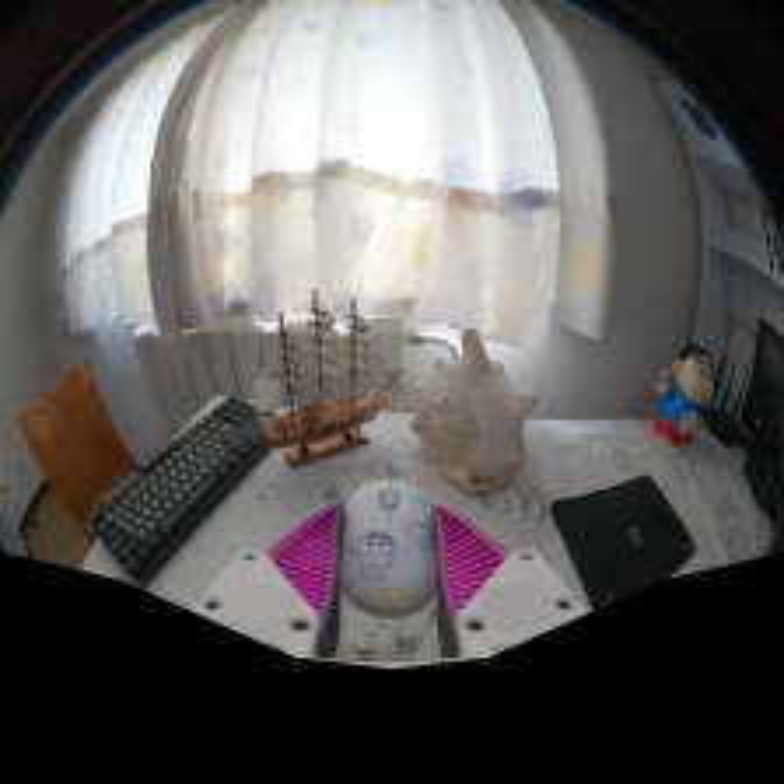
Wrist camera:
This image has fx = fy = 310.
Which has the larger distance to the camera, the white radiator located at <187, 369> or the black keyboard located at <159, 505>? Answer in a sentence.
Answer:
Comparing the black keyboard located at <159, 505> and the white radiator located at <187, 369>, the more distant object is the white radiator.
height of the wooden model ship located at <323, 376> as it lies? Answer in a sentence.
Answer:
The wooden model ship located at <323, 376> rises 194 mm from the table.
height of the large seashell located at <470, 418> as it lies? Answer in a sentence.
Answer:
The large seashell located at <470, 418> stands 160 mm high.
